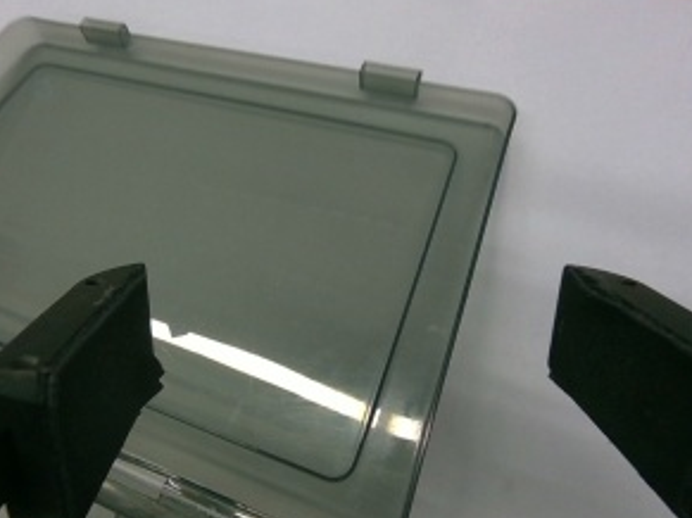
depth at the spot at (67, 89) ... 0.200m
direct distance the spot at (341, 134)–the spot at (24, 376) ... 0.137m
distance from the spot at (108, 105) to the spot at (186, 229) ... 0.068m
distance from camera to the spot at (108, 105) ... 0.194m
